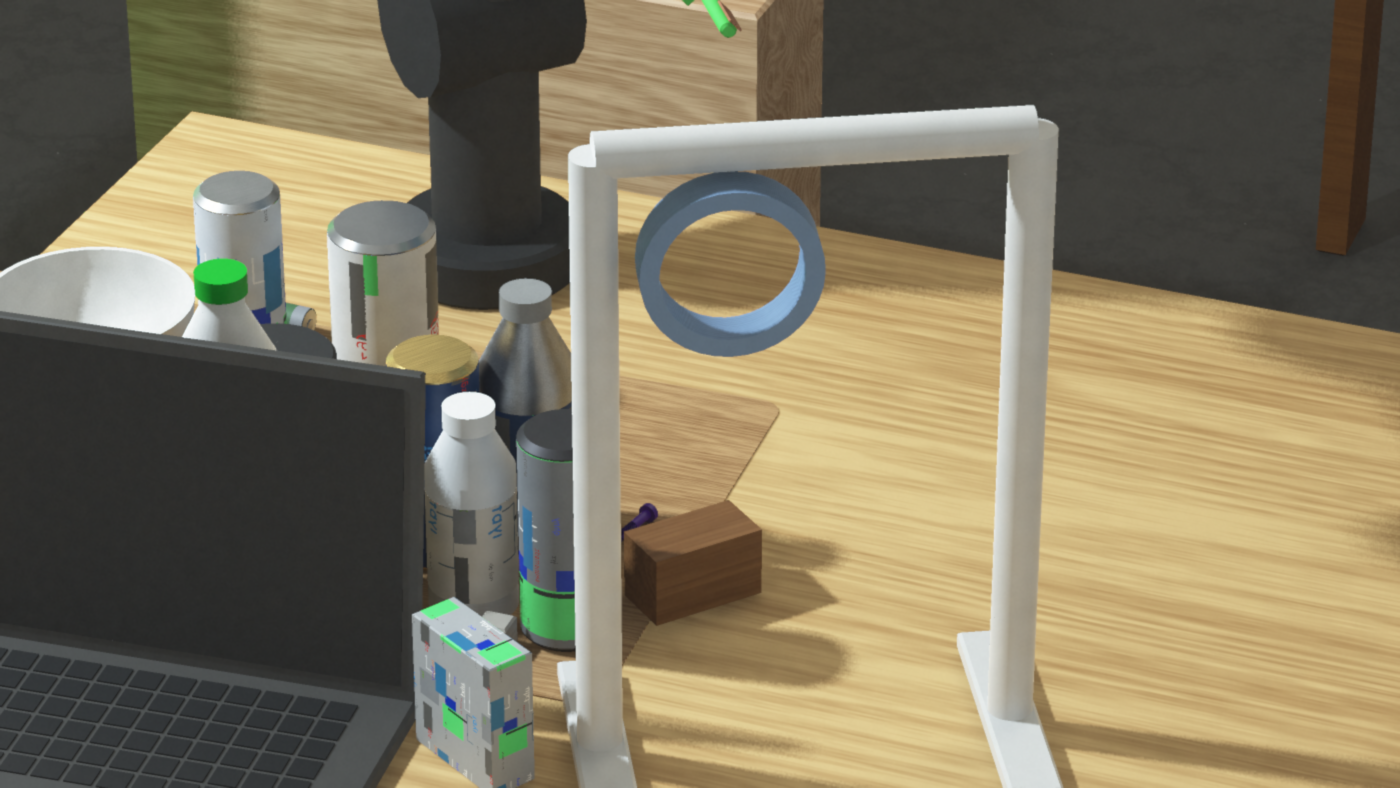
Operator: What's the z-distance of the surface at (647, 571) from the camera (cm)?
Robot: 266 cm.
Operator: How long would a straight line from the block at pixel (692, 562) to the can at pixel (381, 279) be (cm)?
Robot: 29 cm.
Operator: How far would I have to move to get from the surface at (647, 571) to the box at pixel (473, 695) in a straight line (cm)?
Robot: 19 cm.
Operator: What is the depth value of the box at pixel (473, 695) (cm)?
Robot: 250 cm.
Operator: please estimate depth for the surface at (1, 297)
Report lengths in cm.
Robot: 290 cm.
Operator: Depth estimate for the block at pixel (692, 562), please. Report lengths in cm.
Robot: 266 cm.
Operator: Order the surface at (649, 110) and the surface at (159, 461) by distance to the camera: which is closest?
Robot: The surface at (159, 461).
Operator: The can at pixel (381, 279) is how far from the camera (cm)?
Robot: 281 cm.
